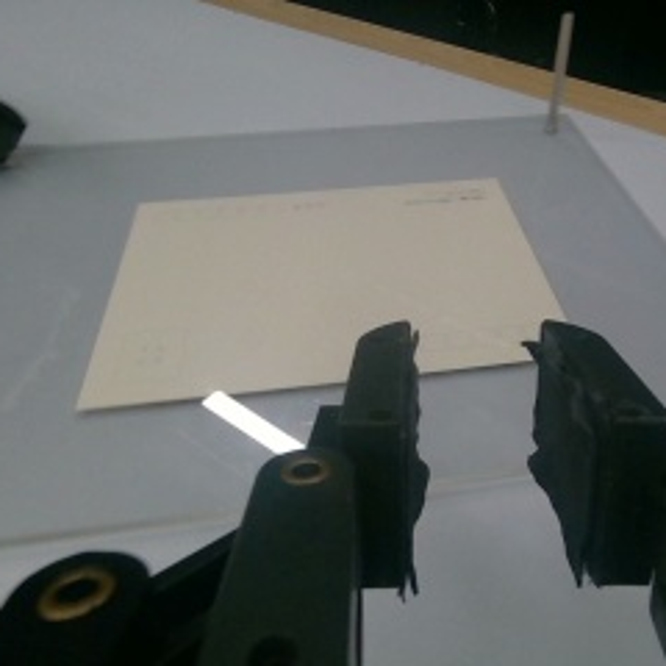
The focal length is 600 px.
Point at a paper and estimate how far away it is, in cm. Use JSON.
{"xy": [262, 278], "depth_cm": 26.0}
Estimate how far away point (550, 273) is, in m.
0.271
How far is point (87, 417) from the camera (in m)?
0.203
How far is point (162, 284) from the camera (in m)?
0.254
